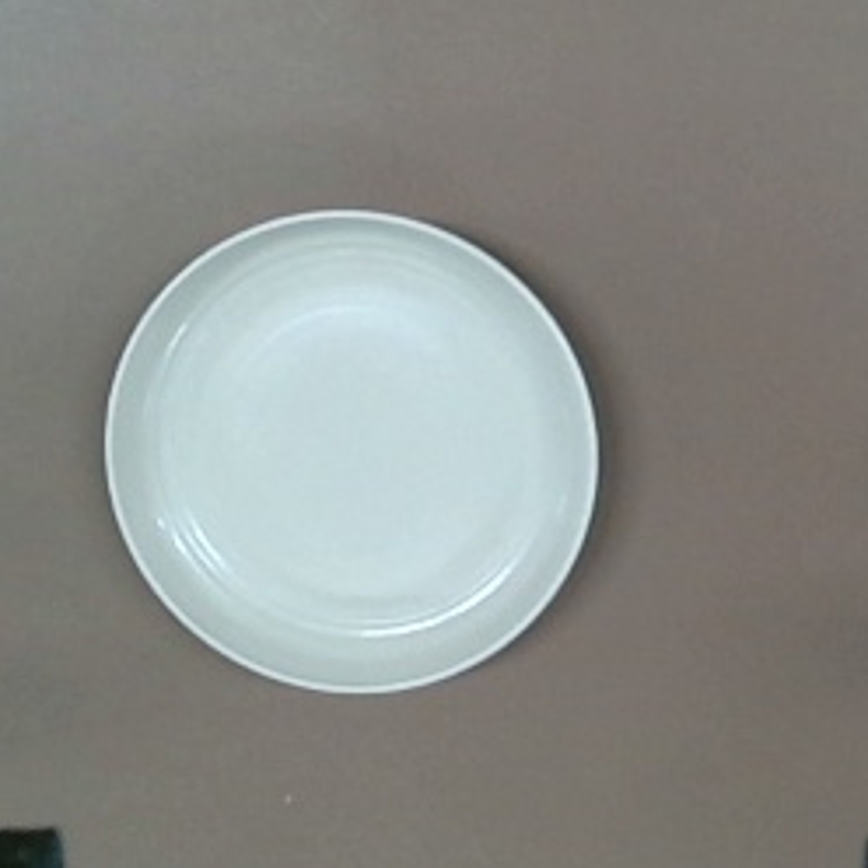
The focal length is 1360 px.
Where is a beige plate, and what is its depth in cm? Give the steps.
Location: (355, 449)
Edge pixels: (106, 453), (600, 453)
Size in the image = 600 - 106 = 494 px
True size ≈ 20.1 cm
Depth = focal length × true size / size in the image = 1360 × 20.1 / 494 = 55.3 cm
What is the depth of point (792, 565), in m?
0.570
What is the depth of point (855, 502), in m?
0.565
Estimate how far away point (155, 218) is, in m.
0.556
